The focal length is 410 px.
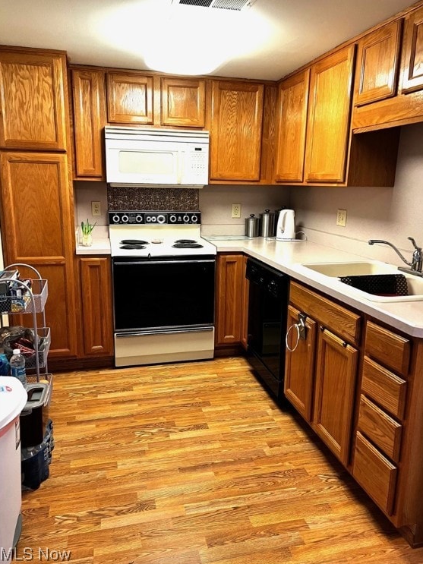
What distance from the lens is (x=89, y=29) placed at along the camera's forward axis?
2.16m

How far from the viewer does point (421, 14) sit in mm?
1748

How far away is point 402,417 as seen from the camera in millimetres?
1441

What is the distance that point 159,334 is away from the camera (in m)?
3.02

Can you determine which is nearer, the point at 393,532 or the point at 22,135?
the point at 393,532

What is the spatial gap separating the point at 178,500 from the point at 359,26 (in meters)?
2.42

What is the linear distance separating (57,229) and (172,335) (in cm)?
110

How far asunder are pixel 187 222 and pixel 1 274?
1697 mm

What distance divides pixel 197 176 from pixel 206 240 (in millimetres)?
513

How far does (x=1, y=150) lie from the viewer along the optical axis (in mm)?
2550

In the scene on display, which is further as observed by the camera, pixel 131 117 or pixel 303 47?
pixel 131 117

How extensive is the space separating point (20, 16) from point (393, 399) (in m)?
2.42

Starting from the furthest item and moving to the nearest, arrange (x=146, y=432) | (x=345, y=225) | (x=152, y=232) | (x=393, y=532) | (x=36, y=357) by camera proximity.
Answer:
(x=152, y=232) → (x=345, y=225) → (x=146, y=432) → (x=36, y=357) → (x=393, y=532)

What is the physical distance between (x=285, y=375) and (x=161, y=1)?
2.02 meters

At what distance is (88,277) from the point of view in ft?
9.30

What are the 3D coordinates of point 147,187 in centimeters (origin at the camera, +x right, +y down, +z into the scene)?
(-51, -76, 326)

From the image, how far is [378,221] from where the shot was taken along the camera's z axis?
8.09 ft

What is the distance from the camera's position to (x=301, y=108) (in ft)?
9.18

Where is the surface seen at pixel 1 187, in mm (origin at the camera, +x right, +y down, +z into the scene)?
(-1331, -601, 2583)

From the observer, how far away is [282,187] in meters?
3.65

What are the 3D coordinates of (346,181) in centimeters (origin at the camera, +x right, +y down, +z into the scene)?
(77, -58, 232)

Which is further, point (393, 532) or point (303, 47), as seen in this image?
point (303, 47)

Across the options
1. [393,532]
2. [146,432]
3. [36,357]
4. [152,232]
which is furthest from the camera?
[152,232]
